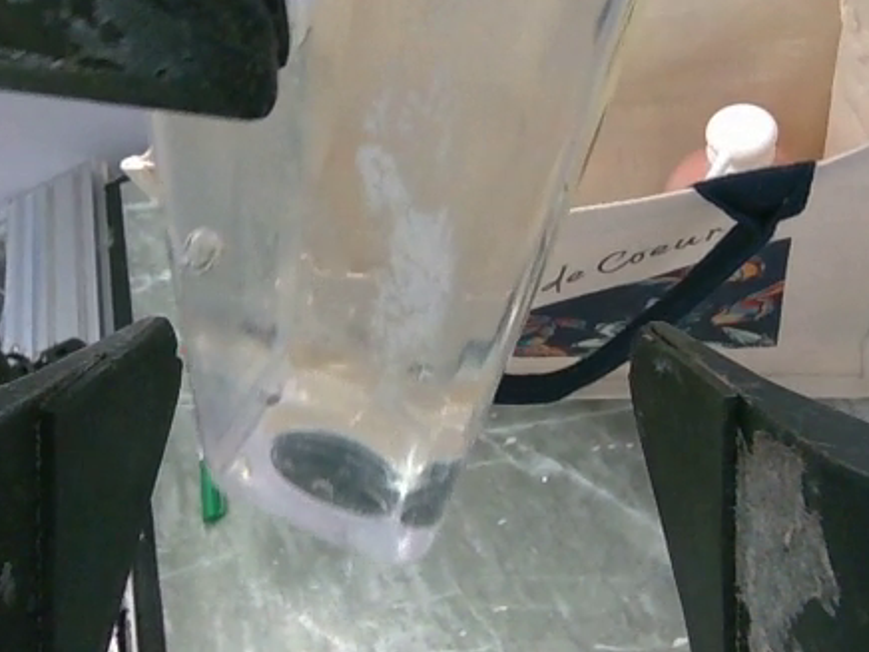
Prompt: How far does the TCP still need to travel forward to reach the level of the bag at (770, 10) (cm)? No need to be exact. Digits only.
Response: 24

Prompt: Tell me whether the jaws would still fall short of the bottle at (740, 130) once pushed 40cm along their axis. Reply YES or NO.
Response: NO.

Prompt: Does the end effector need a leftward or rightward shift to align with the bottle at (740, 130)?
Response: right

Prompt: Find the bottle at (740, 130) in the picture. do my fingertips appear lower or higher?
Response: Lower.

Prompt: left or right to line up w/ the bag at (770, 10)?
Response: right

